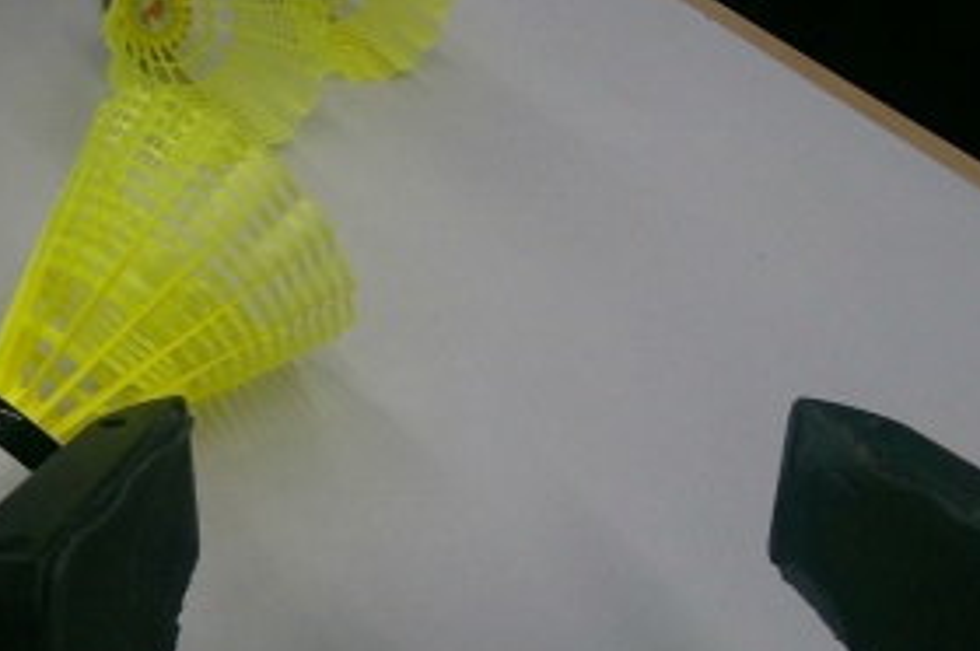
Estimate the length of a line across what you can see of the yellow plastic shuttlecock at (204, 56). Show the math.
Actual size ≈ 6.1 cm
Opposite edges: (113, 56), (320, 56)
Size in the image = 320 - 113 = 207 px
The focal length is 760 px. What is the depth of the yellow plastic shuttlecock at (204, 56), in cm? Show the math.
Distance from the camera = focal length · actual size / size in the image = 760 · 6.1 / 207 = 22.4 cm
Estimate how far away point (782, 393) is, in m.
0.21
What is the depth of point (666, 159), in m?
0.29
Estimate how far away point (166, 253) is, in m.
0.13
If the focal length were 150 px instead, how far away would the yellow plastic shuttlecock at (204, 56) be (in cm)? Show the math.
Distance from the camera = focal length · actual size / size in the image = 150 · 6.1 / 207 = 4.4 cm
